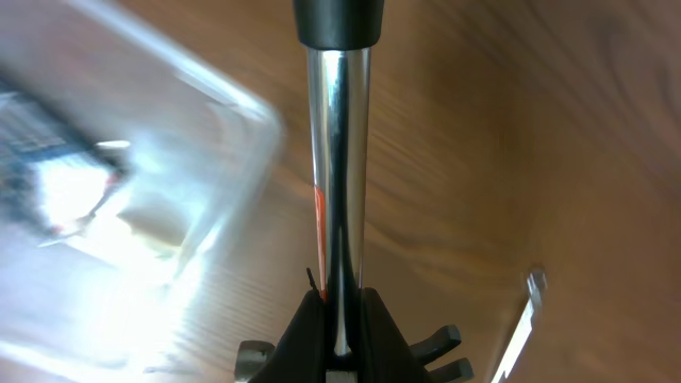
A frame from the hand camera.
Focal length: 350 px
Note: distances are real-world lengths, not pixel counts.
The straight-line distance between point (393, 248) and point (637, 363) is 33.5 cm.
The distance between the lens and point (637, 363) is 39.2 cm.
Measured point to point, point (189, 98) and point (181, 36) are 4.4 cm apart.
